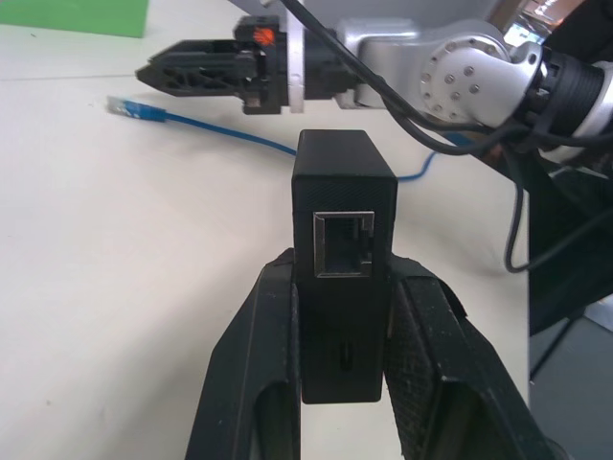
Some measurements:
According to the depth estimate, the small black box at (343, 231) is 3.0 in from the camera.
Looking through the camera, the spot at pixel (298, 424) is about 2.5 in away.
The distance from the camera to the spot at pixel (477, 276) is 13.2 in.
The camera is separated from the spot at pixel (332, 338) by 3.2 in.
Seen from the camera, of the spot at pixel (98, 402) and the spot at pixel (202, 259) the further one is the spot at pixel (202, 259).
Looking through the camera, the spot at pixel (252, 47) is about 9.8 in away.
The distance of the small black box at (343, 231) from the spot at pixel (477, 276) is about 11.8 in.
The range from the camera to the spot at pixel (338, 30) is 9.9 in.
